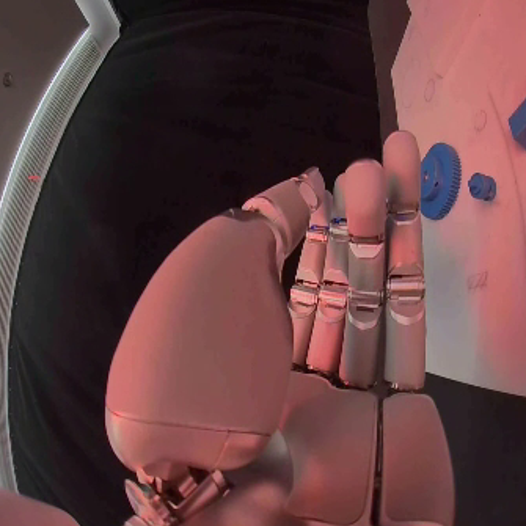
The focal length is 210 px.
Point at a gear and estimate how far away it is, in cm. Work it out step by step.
Location: (437, 176)
Opposite edges: (441, 143), (441, 219)
Size in pixels = 219 - 143 = 76 px
Real size ≈ 5.6 cm
Depth = focal length × real size / size in pixels = 210 × 5.6 / 76 = 15.5 cm
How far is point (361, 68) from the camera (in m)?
0.69
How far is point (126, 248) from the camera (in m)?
0.64
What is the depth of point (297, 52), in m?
0.73
